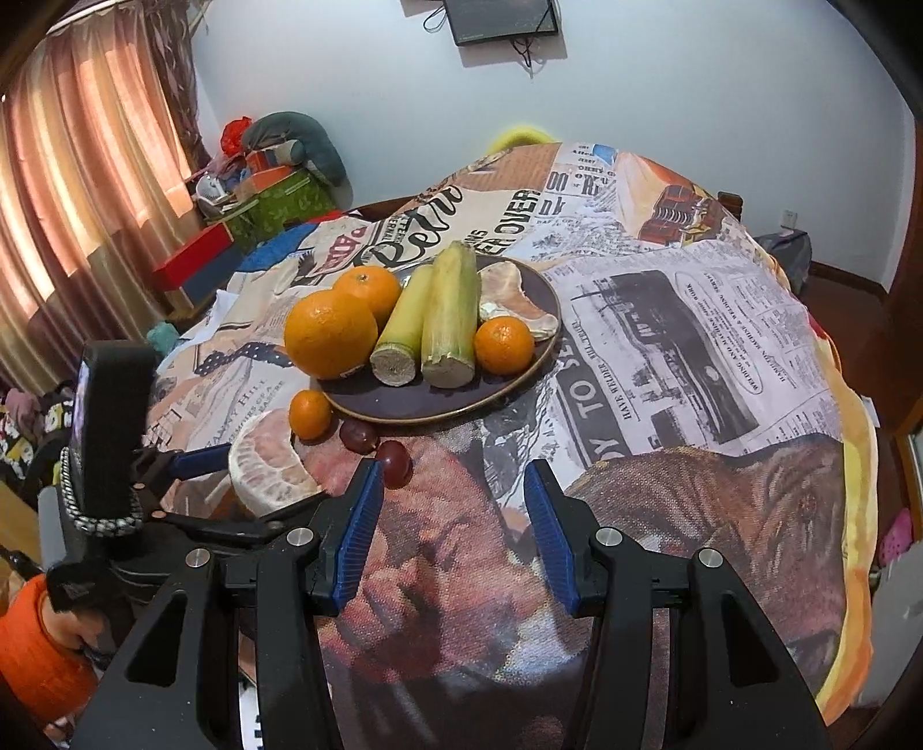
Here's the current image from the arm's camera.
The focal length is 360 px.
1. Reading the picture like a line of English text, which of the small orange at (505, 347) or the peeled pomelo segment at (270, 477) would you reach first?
the peeled pomelo segment
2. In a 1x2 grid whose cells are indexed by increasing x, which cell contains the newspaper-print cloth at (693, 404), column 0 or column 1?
column 1
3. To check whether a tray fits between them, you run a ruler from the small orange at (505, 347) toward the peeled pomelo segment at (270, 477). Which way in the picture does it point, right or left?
left
